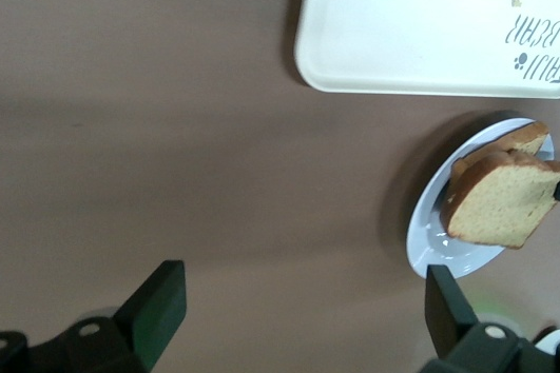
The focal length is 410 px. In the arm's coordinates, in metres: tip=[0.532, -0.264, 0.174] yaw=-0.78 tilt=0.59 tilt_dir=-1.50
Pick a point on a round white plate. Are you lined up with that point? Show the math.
Round white plate: pixel (430, 246)
Going straight down, the gripper lands at: (211, 123)
Gap right in the image ≈ 0.220 m
Gap up in the image ≈ -0.203 m
Image right, in the arm's axes = (cos(yaw), sin(yaw)) = (cos(-0.78), sin(-0.78)) = (0.711, -0.703)
Image up, in the arm's axes = (-sin(yaw), cos(yaw)) = (0.703, 0.711)
Move = gap right × image right + gap up × image up = 0.220 × (0.711, -0.703) + (-0.203) × (0.703, 0.711) = (0.014, -0.299) m
Goal = tip + move = (0.532, -0.264) + (0.014, -0.299) = (0.546, -0.563) m
Length of the move = √(0.014² + (-0.299)²) = 0.299 m
Lined up (within 0.02 m)? 0.299 ≥ 0.02, so no
